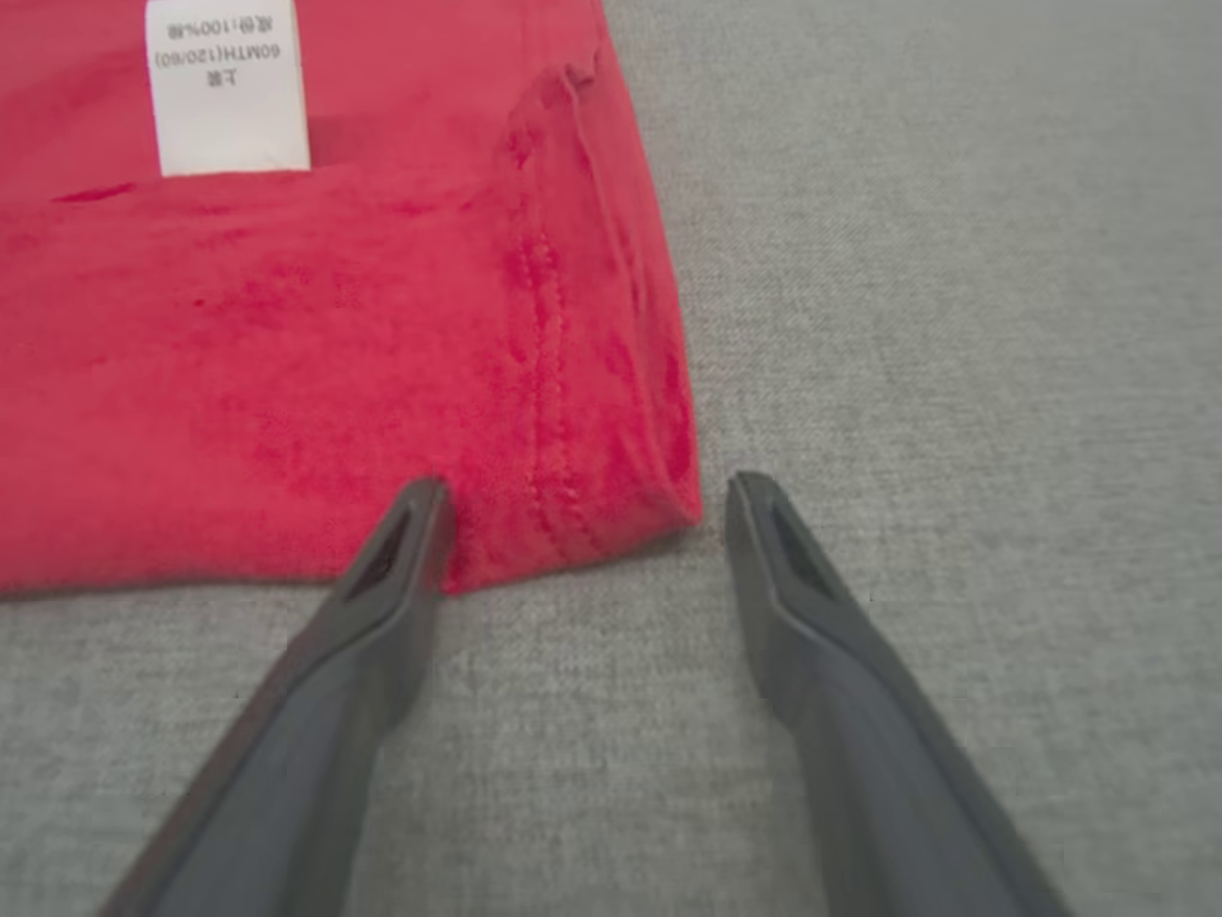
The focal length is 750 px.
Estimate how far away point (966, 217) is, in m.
0.13
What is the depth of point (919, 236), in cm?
13.2
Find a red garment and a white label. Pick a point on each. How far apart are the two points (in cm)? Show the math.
Red garment: pixel (8, 368), depth ~ 11.7 cm
White label: pixel (223, 49), depth ~ 13.2 cm
Offset across the image ~ 6.4 cm
Depth offset = 13.2 - 11.7 = 1.5 cm
Total distance = sqrt(offset across the image**2 + depth offset**2) = sqrt(6.4**2 + 1.5**2) = 6.6 cm
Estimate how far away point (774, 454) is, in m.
0.11
